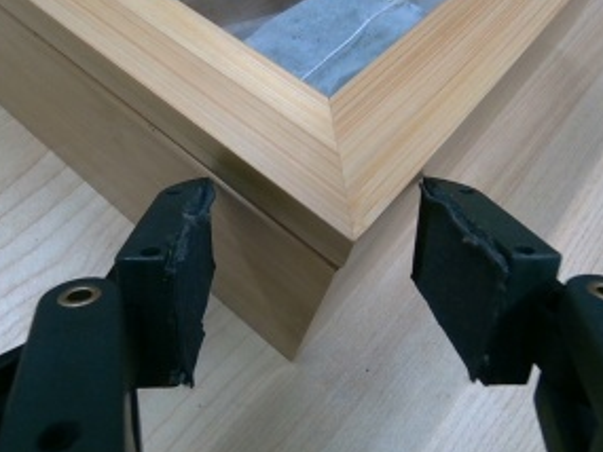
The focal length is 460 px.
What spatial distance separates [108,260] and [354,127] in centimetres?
11.0

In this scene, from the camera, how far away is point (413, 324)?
0.166 metres

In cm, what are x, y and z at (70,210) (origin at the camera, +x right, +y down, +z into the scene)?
(-8.7, -0.6, 16.9)

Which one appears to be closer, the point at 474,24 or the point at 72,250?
the point at 474,24

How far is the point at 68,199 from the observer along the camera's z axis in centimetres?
17.1

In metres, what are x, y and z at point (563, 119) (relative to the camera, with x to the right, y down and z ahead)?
(0.128, -0.052, 0.228)

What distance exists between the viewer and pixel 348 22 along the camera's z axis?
124mm

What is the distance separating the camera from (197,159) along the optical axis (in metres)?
0.089

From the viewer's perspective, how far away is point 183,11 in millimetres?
101

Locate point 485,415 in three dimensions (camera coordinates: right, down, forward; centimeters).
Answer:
(6.1, 6.3, 15.3)

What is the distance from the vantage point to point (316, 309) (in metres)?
0.110

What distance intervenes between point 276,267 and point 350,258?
0.080ft

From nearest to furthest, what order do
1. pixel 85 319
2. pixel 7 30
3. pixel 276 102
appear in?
pixel 85 319, pixel 276 102, pixel 7 30

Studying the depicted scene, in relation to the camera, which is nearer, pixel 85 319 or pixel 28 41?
pixel 85 319

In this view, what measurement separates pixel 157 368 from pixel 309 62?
8.5cm

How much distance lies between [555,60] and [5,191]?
272 millimetres

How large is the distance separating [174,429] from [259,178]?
9.3 cm

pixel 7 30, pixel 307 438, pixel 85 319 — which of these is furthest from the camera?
pixel 307 438

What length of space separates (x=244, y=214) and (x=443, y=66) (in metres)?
0.055

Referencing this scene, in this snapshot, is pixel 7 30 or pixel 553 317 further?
pixel 7 30

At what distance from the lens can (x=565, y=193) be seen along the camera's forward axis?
20.5cm

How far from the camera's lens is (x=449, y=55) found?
0.103m

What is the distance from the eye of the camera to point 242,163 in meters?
0.088
